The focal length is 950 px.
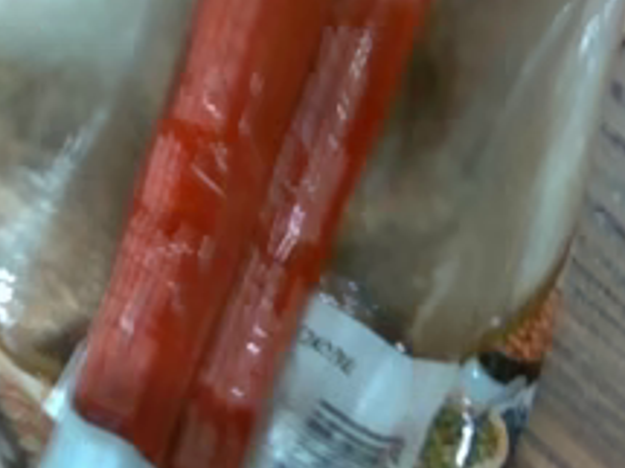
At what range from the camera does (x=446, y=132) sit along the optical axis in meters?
0.12

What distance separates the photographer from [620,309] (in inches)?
5.65

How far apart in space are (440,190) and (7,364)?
6.4 cm

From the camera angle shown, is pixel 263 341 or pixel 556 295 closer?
pixel 263 341

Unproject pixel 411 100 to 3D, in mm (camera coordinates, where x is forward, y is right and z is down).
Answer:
(116, 11, -16)

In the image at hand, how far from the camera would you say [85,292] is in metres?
0.12

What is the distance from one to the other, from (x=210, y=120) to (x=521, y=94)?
0.120ft

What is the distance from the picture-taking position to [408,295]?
0.388 ft

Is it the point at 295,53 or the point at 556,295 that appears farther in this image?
the point at 556,295

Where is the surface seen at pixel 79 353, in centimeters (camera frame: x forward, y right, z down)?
(12.4, -3.1, 1.6)

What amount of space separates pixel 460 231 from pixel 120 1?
0.05 m

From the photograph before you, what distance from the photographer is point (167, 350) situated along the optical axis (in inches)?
4.43

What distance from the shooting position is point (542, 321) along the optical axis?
4.96 inches

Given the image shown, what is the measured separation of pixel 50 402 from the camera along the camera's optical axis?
0.425 ft

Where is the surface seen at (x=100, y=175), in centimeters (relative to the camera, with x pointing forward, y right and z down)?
(12.2, -2.8, -0.8)

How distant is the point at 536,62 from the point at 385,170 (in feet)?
0.07

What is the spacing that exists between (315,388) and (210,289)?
0.75 inches

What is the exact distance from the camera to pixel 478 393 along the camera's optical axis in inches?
4.86

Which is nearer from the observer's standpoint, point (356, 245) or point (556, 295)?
point (356, 245)

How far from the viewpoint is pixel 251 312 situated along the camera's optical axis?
110mm
